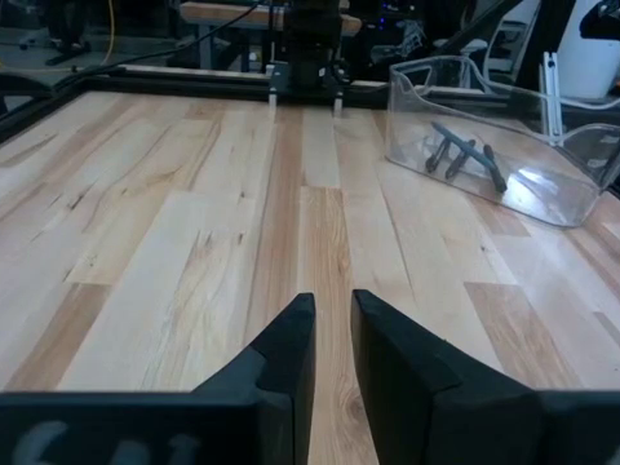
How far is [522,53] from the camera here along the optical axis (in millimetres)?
682

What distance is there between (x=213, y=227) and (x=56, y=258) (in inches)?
5.02

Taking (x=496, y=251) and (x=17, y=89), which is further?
(x=17, y=89)

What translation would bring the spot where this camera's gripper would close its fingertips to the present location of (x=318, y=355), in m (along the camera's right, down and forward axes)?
(0.000, 0.058, 0.153)

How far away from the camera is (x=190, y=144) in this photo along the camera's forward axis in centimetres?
52.5

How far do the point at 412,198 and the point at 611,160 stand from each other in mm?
202

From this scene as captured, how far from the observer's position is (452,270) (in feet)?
1.153

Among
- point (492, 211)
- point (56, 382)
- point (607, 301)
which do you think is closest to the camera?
point (56, 382)

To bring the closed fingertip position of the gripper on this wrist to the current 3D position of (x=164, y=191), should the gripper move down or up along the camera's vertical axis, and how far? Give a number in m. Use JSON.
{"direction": "up", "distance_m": 0.061}

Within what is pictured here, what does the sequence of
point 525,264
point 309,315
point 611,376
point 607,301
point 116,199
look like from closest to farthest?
point 309,315 < point 611,376 < point 607,301 < point 525,264 < point 116,199

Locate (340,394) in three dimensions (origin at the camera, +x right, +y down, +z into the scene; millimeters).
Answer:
(17, 94, 241)

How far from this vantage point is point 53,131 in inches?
20.64

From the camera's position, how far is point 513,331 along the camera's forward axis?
0.977ft

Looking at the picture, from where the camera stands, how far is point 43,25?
4263mm

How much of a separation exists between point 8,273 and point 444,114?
45.8cm

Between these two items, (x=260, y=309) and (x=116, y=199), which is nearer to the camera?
(x=260, y=309)

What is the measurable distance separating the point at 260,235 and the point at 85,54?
4.654 meters

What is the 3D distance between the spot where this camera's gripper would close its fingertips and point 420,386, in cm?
4.9

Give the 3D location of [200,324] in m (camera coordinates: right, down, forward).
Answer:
(-0.073, 0.062, 0.276)

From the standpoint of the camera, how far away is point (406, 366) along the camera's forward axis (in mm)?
67

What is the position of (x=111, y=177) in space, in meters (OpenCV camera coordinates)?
(-0.211, -0.058, 0.435)

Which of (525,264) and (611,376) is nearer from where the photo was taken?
(611,376)

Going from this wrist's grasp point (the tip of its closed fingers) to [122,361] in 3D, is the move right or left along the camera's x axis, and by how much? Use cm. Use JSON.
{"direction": "left", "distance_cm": 11.8}

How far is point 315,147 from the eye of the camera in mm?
550

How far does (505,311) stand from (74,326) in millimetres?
302

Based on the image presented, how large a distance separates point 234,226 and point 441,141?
272mm

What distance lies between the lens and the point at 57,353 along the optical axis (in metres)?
0.244
